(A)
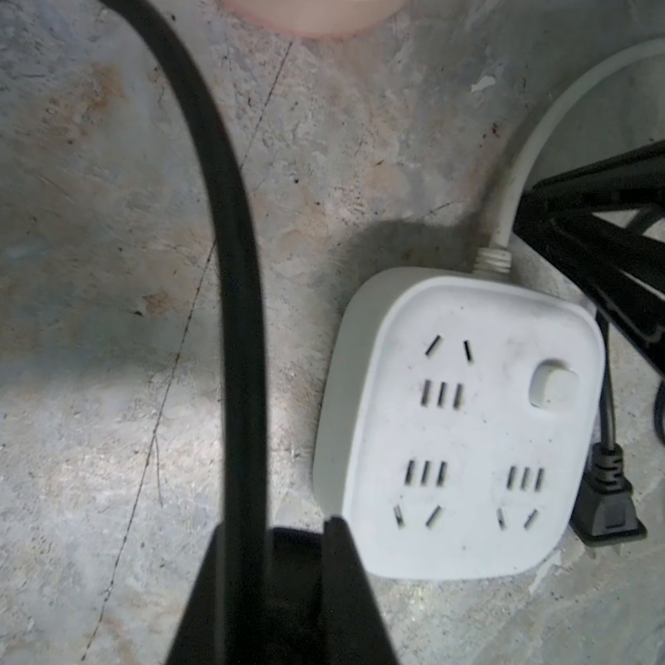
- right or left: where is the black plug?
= right
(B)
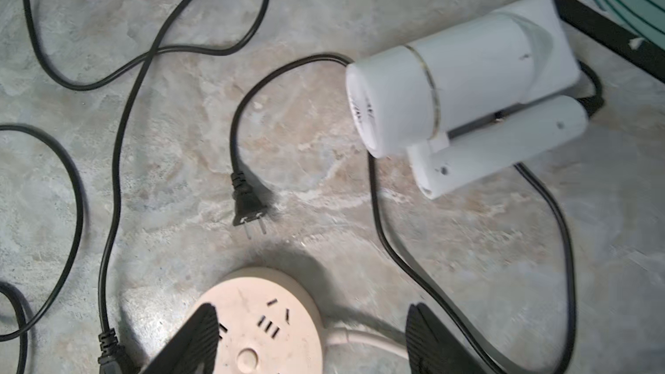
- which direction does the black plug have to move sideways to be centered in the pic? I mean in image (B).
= right
